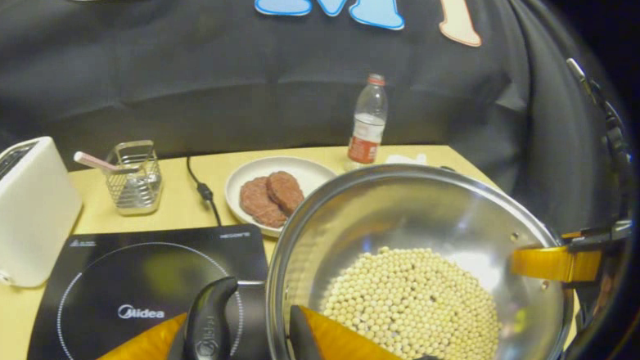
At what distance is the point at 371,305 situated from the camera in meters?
0.20

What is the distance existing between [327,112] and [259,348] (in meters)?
0.55

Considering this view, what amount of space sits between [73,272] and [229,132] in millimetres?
448

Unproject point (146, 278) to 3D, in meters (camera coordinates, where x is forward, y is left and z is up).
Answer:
(0.223, 0.186, -0.126)

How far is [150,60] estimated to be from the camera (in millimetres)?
384

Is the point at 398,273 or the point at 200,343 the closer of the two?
the point at 200,343

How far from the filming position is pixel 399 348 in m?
0.16

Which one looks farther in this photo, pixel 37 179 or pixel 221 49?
pixel 221 49

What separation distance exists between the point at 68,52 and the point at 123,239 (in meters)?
0.45

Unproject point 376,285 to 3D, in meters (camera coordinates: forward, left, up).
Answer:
(0.212, -0.055, -0.101)

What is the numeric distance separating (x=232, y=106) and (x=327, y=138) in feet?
0.83

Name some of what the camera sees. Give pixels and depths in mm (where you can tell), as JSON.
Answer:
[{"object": "black induction cooktop", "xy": [124, 285], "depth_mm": 207}, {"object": "white toaster", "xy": [14, 211], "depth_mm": 152}, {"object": "wire basket", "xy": [132, 178]}, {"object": "steel pot", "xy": [411, 219], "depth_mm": 255}, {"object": "water bottle", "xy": [367, 121]}]

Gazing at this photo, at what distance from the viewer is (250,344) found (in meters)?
0.19

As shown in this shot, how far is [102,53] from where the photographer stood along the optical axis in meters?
0.32

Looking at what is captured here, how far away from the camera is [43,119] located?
0.31 m

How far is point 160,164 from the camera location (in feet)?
1.66

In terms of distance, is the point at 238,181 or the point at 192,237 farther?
the point at 238,181

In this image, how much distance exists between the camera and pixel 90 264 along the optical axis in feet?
0.70
